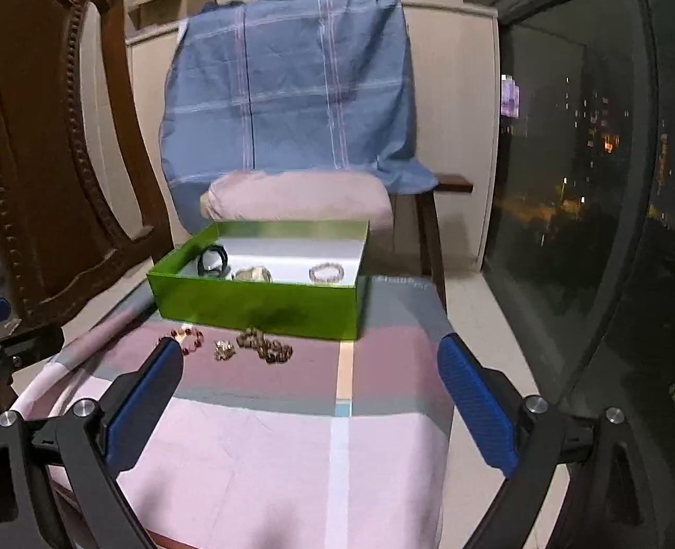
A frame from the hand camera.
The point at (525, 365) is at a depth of 84.6 cm.
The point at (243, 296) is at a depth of 35.1 cm.
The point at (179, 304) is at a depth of 37.7 cm.
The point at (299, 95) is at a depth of 100.8 cm.
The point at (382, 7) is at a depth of 82.1 cm.
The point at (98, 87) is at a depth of 88.4 cm.
